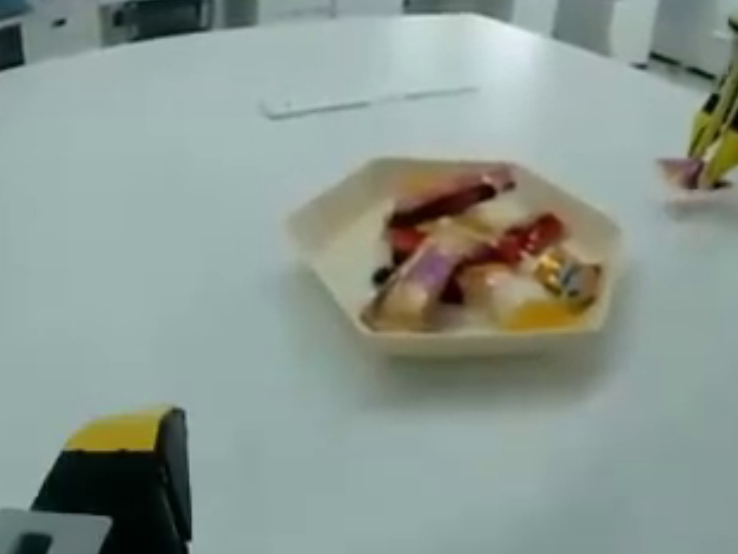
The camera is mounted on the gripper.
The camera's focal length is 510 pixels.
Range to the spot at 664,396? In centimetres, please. I'd say 23.1 centimetres.
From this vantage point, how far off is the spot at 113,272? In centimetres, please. It's about 32.3 centimetres away.
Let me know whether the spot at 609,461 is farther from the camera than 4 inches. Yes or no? Yes
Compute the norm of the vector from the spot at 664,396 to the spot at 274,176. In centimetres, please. Just about 34.9 centimetres.
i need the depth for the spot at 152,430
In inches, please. I'd say 3.9 inches.
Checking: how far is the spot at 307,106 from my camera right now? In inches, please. Looks like 22.8 inches.
